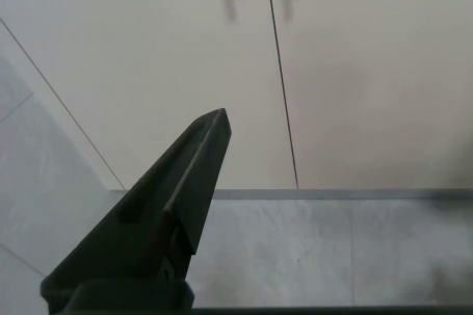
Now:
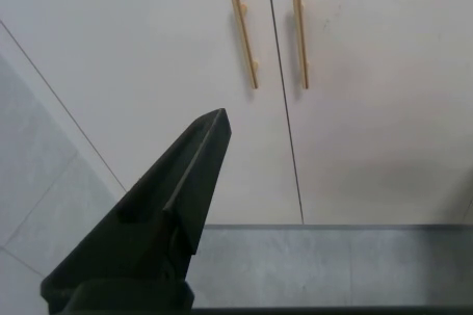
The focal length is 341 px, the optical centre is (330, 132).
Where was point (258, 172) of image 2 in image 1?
[244, 119]
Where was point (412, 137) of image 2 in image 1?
[423, 73]
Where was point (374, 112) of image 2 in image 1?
[379, 37]
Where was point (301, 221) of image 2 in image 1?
[296, 187]
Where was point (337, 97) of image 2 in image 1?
[335, 14]
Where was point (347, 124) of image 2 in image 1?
[347, 53]
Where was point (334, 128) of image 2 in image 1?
[332, 59]
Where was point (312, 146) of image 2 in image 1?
[306, 84]
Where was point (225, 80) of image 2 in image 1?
out of view
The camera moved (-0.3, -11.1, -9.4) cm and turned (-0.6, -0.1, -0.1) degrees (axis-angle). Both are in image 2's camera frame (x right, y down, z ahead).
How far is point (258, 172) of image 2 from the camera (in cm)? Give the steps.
Same point in image 1: (244, 119)
Lens distortion: small
Without the rotation = (244, 119) rotated by (0.6, 0.1, 0.1) degrees = (245, 115)
Shift in y = 115 - 172 = -57 px
Pixels from centre = 115 - 132 = -17 px
Depth = (focal length * move down - pixels from centre * move ahead) / shift = (341 * (-11.1) - (-17) * (-9.4)) / (-57) = (-3785.1 - 159.8) / (-57) = -3944.9 / (-57) = 69.2 cm
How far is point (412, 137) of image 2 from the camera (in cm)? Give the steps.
Same point in image 1: (423, 73)
Lens distortion: small
Without the rotation = (423, 73) rotated by (0.6, 0.1, 0.1) degrees = (424, 69)
Shift in y = 69 - 137 = -68 px
Pixels from centre = 69 - 132 = -63 px
Depth = (focal length * move down - pixels from centre * move ahead) / shift = (341 * (-11.1) - (-63) * (-9.4)) / (-68) = (-3785.1 - 592.2) / (-68) = -4377.3 / (-68) = 64.4 cm
